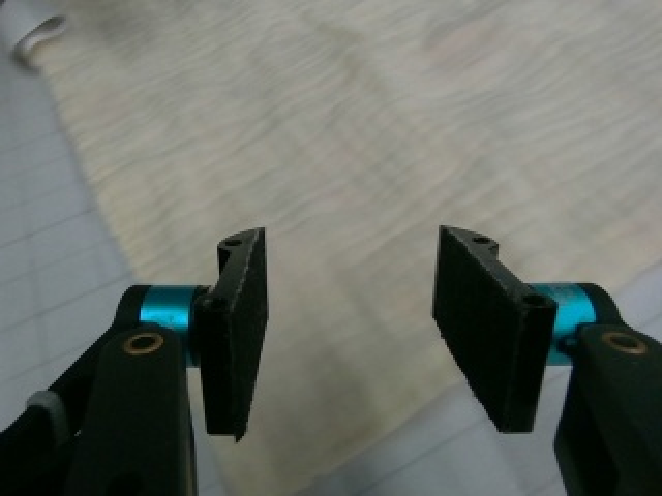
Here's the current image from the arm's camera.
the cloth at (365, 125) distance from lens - 7.7 inches
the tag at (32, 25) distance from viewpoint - 9.8 inches
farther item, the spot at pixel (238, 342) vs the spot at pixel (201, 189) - the spot at pixel (201, 189)
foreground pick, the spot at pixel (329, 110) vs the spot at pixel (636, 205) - the spot at pixel (636, 205)
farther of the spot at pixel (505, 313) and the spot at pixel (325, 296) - the spot at pixel (325, 296)
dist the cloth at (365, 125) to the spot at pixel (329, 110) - 0.7 inches
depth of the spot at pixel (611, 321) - 3.0 inches
